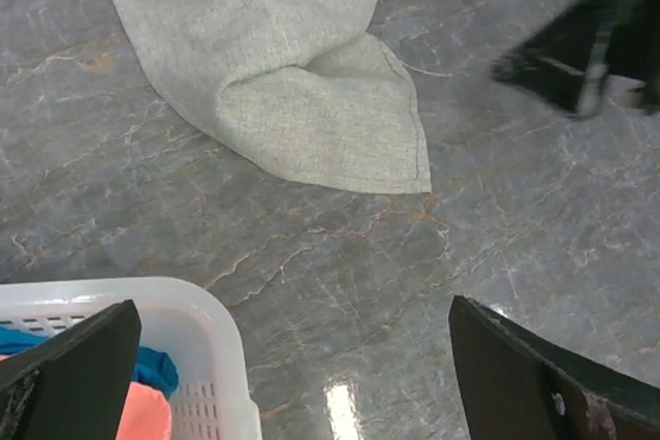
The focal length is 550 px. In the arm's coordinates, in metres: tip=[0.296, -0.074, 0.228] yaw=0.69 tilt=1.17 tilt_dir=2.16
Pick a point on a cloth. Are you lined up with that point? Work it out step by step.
Cloth: pixel (245, 4)
Spot straight below the gripper: (243, 350)
Gap right in the picture ≈ 0.002 m
Gap up in the picture ≈ 0.232 m
Picture right, in the arm's axes = (cos(yaw), sin(yaw)) = (cos(0.69), sin(0.69)) = (0.771, 0.637)
Picture up, in the arm's axes = (-sin(yaw), cos(yaw)) = (-0.637, 0.771)
Move = gap right × picture right + gap up × picture up = 0.002 × (0.771, 0.637) + 0.232 × (-0.637, 0.771) = (-0.146, 0.180) m
Goal = tip + move = (0.296, -0.074) + (-0.146, 0.180) = (0.150, 0.106) m
Distance to move = √((-0.146)² + 0.180²) = 0.232 m
Lined up (within 0.02 m)? 0.232 ≥ 0.02, so no
